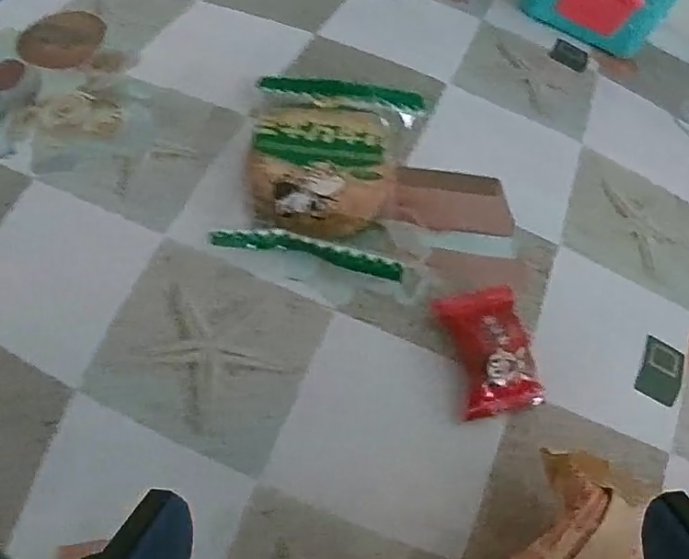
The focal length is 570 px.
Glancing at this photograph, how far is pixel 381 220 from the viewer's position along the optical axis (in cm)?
20.5

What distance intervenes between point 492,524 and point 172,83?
0.21 meters

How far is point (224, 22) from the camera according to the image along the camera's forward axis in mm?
247

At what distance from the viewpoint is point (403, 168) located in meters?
0.22

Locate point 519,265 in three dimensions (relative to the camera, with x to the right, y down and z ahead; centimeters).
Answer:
(6.4, -0.6, 20.2)

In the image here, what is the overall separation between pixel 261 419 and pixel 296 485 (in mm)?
23

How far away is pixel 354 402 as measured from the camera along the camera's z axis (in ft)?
0.57

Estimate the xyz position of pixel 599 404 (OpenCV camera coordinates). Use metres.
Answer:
(0.089, 0.043, 0.181)

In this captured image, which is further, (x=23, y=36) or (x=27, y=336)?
(x=23, y=36)

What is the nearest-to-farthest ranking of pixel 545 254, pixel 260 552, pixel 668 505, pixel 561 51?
pixel 668 505 → pixel 260 552 → pixel 545 254 → pixel 561 51

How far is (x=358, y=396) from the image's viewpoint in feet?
0.57

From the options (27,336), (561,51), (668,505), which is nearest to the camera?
(668,505)

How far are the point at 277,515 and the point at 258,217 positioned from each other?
0.10m

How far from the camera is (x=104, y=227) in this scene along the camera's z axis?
0.19 meters

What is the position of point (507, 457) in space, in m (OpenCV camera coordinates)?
(0.052, 0.057, 0.170)

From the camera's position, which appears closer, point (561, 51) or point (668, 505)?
point (668, 505)

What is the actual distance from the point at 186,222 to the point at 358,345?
7.6 centimetres

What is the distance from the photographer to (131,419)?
16.4cm

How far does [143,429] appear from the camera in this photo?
16.3 cm

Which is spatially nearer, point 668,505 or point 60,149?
point 668,505

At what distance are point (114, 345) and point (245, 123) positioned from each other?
0.10m

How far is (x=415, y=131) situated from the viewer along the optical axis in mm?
226

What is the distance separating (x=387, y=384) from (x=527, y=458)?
52 millimetres
